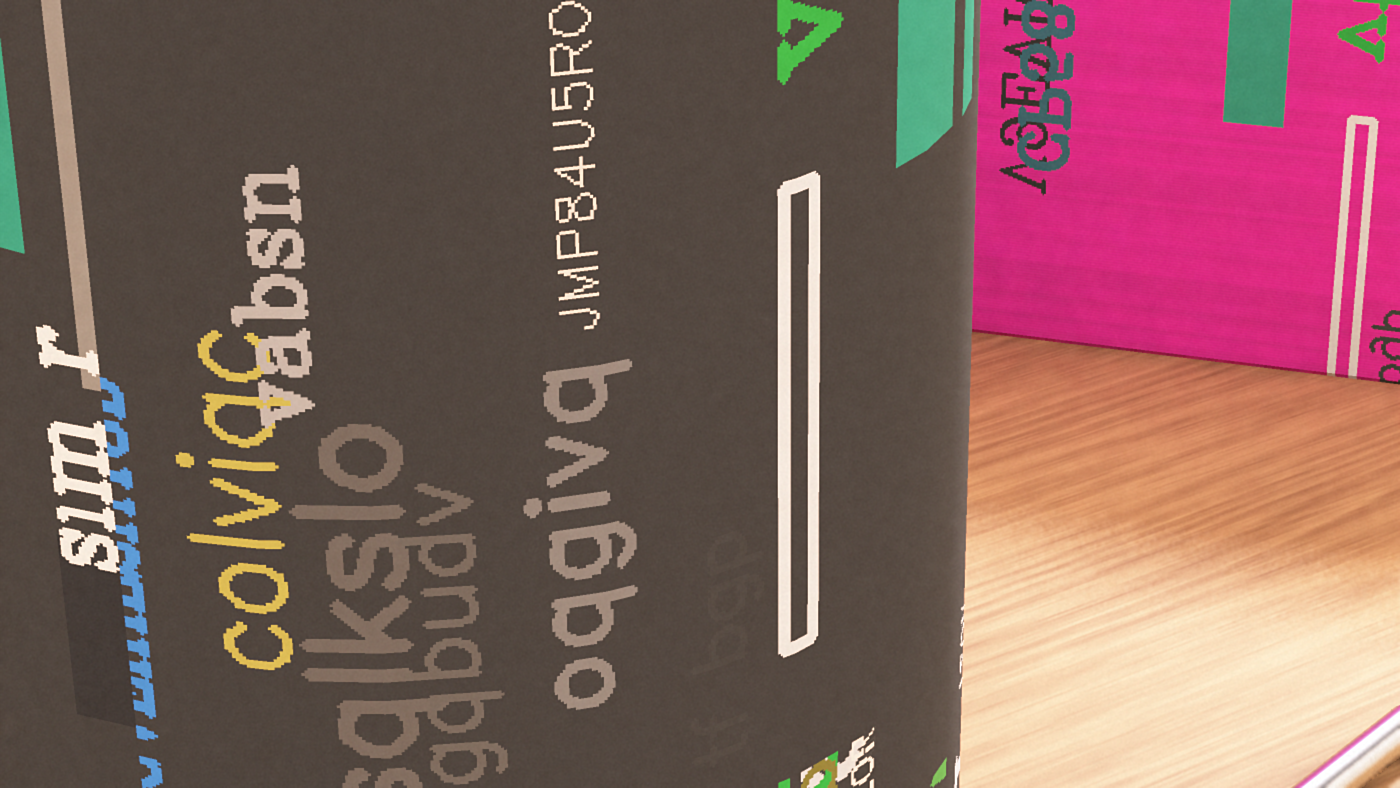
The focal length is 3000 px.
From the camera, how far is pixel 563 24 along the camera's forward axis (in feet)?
0.609

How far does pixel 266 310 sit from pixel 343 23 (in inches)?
0.79

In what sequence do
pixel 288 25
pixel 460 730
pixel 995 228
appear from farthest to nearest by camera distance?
pixel 995 228 > pixel 460 730 > pixel 288 25

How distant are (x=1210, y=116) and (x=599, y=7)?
9.55 inches

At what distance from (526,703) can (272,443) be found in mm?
26

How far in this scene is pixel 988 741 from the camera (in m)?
0.337

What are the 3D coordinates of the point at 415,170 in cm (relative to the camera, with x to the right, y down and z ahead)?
(-1.8, -1.4, 18.7)

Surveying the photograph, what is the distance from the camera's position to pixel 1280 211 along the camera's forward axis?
418mm

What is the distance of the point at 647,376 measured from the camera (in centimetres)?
19.8

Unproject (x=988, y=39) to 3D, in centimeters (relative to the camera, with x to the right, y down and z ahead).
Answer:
(4.1, -5.0, 42.2)

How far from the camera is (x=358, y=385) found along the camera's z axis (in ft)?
0.634

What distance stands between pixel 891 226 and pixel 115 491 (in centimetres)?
5.6

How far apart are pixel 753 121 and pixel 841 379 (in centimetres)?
2.3

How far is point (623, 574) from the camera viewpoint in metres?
0.203

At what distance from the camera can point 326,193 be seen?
0.616ft

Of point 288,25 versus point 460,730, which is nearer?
point 288,25

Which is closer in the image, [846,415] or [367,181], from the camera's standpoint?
[367,181]

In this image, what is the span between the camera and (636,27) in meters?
0.188

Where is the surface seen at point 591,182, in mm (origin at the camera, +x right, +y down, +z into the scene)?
(-7, -13, 191)

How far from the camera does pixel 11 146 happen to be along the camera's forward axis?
192mm

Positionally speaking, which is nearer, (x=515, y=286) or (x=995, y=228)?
(x=515, y=286)

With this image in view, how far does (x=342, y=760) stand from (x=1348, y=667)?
17.7cm

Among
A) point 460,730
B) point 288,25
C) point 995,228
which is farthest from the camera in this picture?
point 995,228
